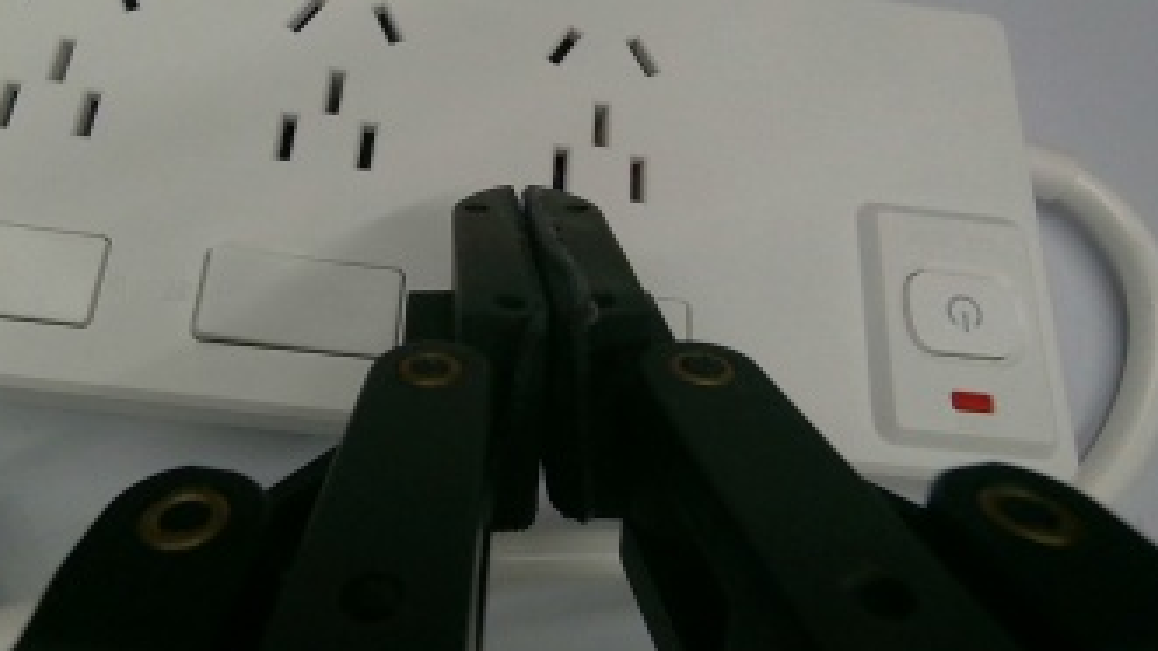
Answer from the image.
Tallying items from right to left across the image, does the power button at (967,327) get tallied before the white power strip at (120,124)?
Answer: yes
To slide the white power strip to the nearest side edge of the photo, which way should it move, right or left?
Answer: left
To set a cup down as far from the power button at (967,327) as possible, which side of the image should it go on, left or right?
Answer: left
